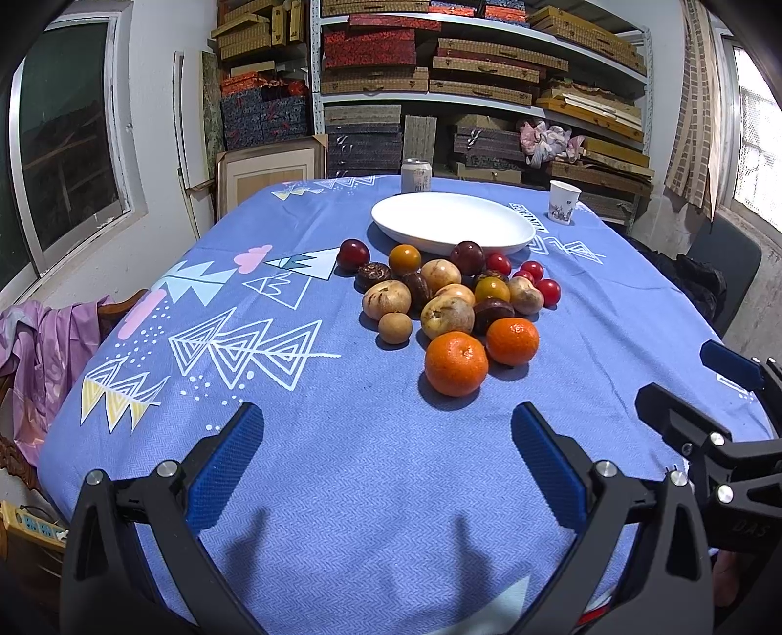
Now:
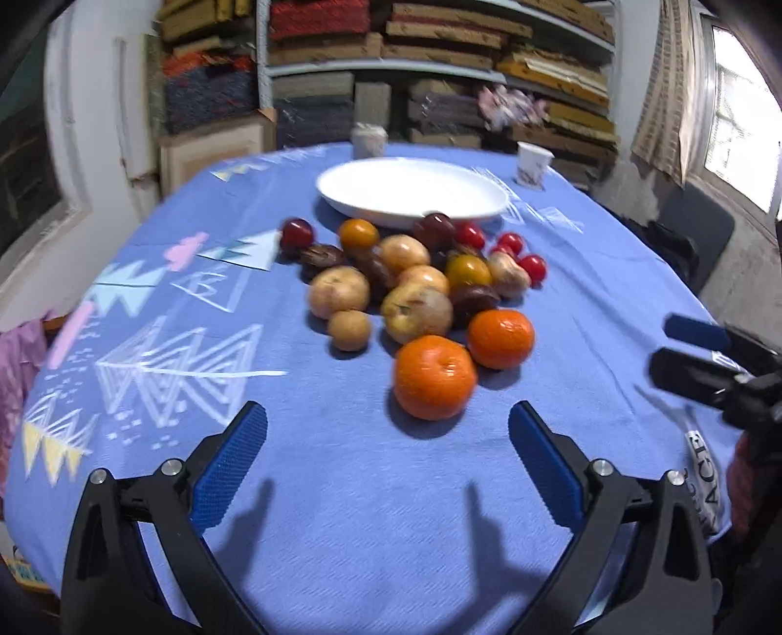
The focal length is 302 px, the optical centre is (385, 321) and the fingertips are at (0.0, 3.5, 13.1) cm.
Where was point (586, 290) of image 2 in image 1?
[597, 312]
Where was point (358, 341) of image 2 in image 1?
[400, 336]
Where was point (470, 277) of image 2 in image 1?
[492, 293]
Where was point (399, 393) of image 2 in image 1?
[428, 372]
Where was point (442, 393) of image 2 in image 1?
[460, 371]
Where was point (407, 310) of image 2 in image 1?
[440, 314]
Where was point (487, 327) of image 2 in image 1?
[500, 330]
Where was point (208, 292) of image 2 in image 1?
[275, 292]
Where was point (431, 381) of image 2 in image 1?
[452, 361]
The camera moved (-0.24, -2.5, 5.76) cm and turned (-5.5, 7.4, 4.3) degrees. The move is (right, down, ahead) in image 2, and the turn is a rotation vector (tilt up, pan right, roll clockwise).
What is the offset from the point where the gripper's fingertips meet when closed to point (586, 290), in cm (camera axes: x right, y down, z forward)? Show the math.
Same point in image 1: (597, 312)
Lens distortion: too large to triangulate
Estimated depth ≈ 26.3 cm
Right of the camera ≈ 21.0 cm
Down from the camera ≈ -3.3 cm
From the fingertips = (right, down, depth) - fingertips = (21.0, -3.3, 26.3) - (0.0, 3.5, 13.1) = (21.0, -6.8, 13.2) cm
Would closing now pinch that exact spot? no
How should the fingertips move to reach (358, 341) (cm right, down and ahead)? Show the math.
Same point in image 1: (400, 336)
Lens distortion: small
Without the rotation = (400, 336) rotated by (5.5, -7.4, -4.3) degrees = (361, 307)
Parallax in y = 307 - 341 = -34 px
Pixels from centre = 307 - 321 = -14 px
Depth = (focal length × move down - pixels from centre × move ahead) / parallax = (302 × (-2.5) - (-14) × 5.76) / (-34) = (-755 - (-80.64)) / (-34) = -674.36 / (-34) = 19.8 cm
Right of the camera = (x - centre x) × depth / focal length = (358 - 385) × 19.8 / 302 = -1.8 cm
Down from the camera = (y - centre y) × depth / focal length = (341 - 321) × 19.8 / 302 = 1.3 cm
From the fingertips = (right, down, depth) - fingertips = (-1.8, 1.3, 19.8) - (0.0, 3.5, 13.1) = (-1.8, -2.2, 6.7) cm
Would closing now pinch that exact spot? no
